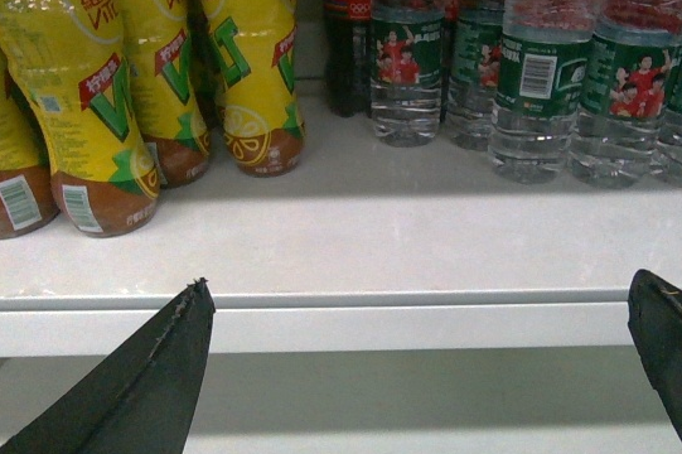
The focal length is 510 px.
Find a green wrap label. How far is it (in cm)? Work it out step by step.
Pixel: (541, 73)
Endpoints: (501, 72), (582, 81)
Apparent size = sqrt((582 - 501)^2 + (81 - 72)^2) = 81 px
True size: about 5.8 cm
Distance = focal length * true size / apparent size = 510 * 5.8 / 81 = 36.5 cm
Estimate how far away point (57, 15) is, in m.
0.269
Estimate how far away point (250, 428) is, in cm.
49.6
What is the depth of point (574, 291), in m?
0.308
